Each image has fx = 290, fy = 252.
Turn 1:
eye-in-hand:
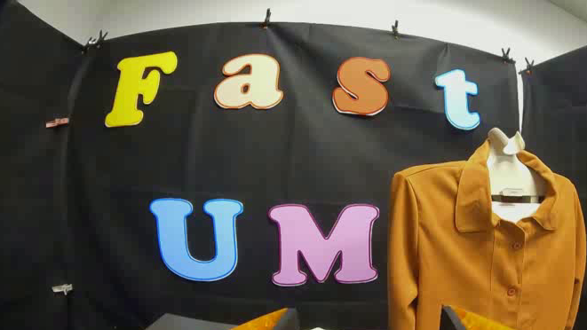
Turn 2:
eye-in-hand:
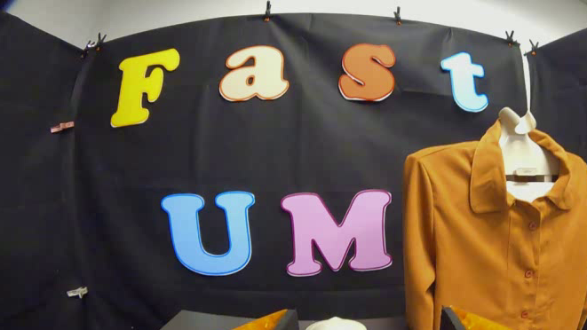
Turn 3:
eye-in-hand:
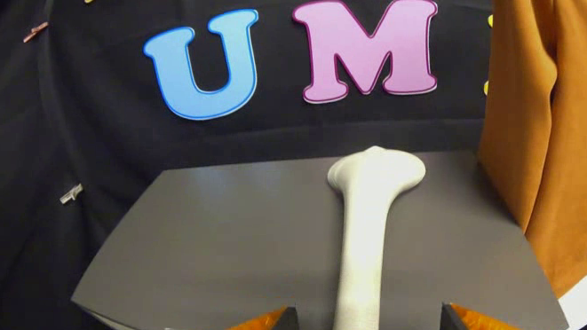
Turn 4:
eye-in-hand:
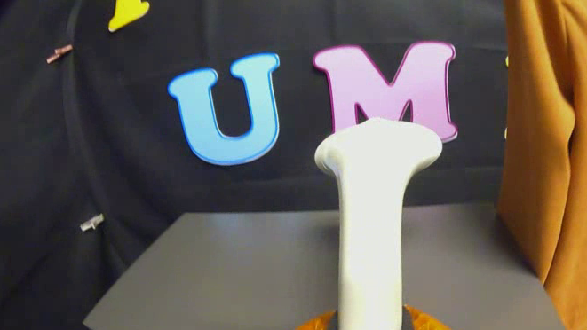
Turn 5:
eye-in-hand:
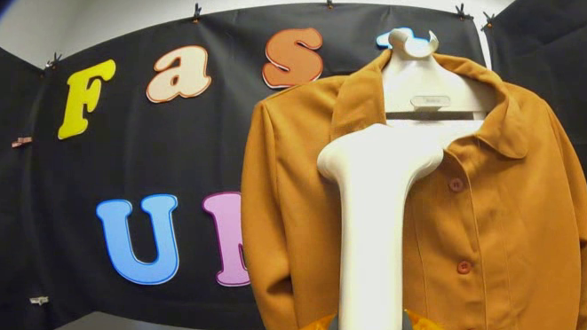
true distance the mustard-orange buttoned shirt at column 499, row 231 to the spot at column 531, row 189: 7 centimetres
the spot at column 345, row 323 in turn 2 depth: 47 centimetres
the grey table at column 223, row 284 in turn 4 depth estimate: 31 centimetres
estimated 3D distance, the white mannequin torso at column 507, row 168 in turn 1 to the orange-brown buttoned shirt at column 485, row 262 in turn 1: 19 centimetres
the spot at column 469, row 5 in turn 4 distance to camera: 56 centimetres
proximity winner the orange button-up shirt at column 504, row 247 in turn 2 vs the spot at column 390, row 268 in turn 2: The orange button-up shirt at column 504, row 247 in turn 2
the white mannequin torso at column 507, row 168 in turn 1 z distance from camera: 39 centimetres
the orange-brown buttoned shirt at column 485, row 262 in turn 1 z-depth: 35 centimetres
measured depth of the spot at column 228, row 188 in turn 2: 91 centimetres
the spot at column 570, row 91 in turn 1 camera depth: 71 centimetres
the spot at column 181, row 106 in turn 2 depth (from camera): 93 centimetres
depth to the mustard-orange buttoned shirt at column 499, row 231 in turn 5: 24 centimetres
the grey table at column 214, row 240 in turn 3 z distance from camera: 32 centimetres
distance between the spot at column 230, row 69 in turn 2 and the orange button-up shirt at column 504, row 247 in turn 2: 98 centimetres
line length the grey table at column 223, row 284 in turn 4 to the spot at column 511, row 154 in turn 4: 38 centimetres
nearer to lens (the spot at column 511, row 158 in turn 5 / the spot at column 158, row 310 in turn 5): The spot at column 511, row 158 in turn 5
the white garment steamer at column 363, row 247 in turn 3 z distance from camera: 24 centimetres
